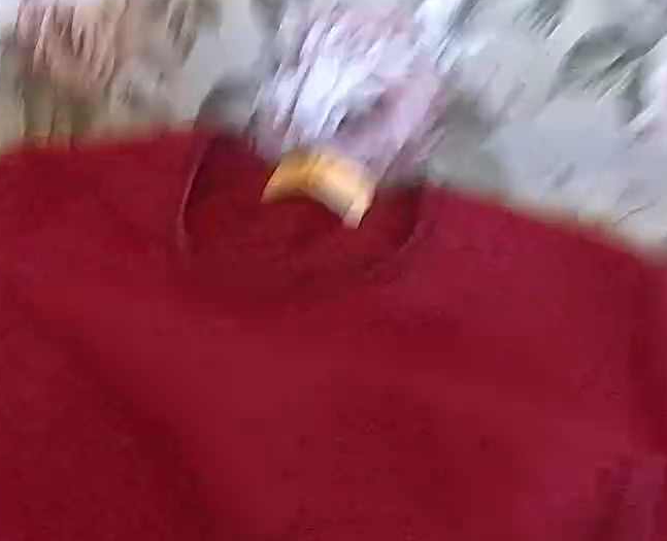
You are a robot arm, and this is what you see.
the spot at pixel (325, 121) camera distance: 0.274 metres
the spot at pixel (199, 55) camera distance: 0.279 metres
the spot at pixel (190, 47) camera distance: 0.279 metres
the spot at pixel (167, 394) camera distance: 0.166 metres
the spot at pixel (624, 371) camera distance: 0.167 metres
the spot at pixel (369, 261) camera distance: 0.218 metres
camera range to the spot at pixel (486, 403): 0.159 metres
distance the spot at pixel (199, 55) to the spot at pixel (167, 394): 0.175 metres
